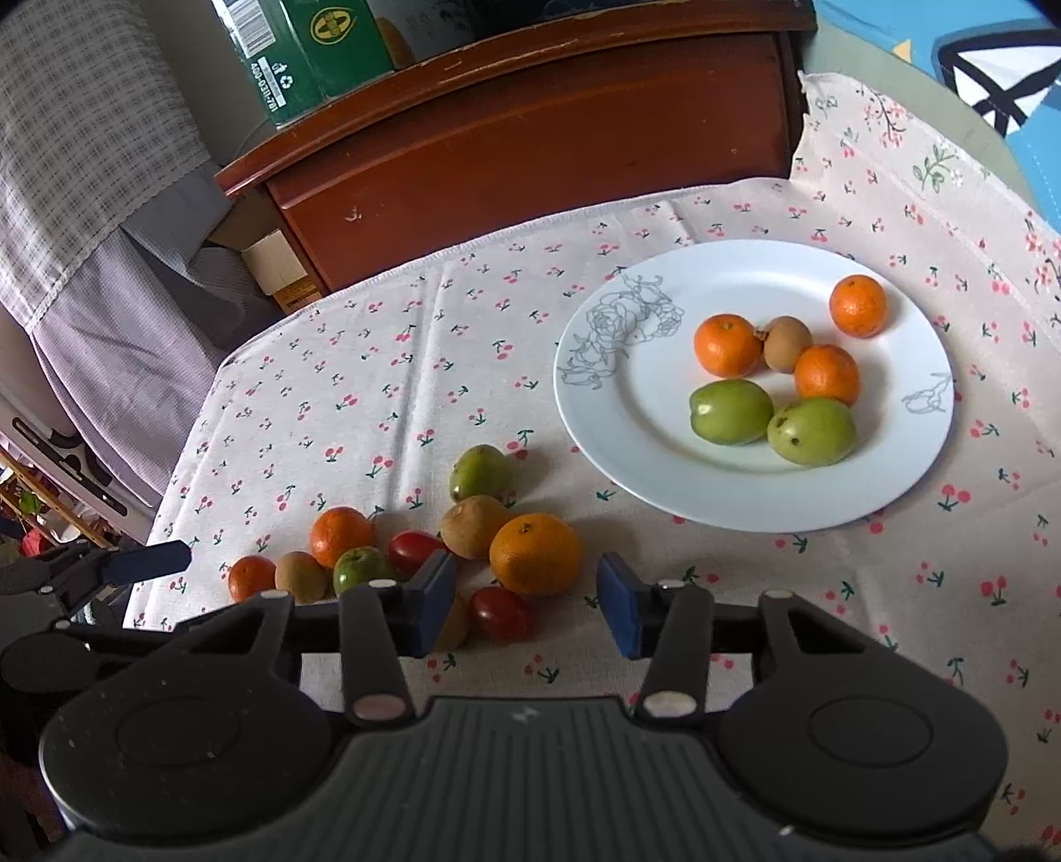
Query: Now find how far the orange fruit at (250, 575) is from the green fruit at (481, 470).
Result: ~13.0 cm
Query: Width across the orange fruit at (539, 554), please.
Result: ~3.4 cm
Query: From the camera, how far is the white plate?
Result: ~24.3 cm
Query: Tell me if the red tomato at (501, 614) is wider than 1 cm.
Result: yes
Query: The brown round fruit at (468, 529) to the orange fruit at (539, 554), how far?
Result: ~3.5 cm
